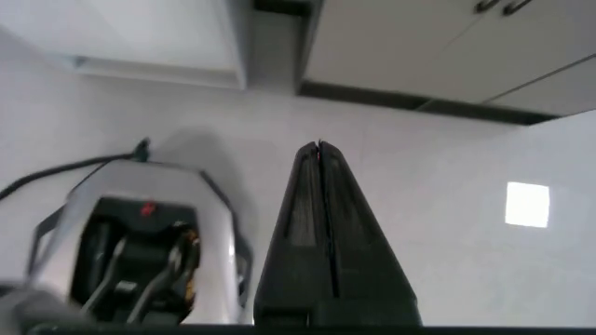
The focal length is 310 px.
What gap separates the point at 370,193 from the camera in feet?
3.789

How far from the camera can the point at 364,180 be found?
1153 mm

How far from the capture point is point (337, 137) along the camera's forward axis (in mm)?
1149

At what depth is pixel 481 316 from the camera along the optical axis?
48.17 inches

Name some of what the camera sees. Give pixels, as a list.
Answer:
- pale floor [447,205]

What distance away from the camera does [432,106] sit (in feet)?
3.826
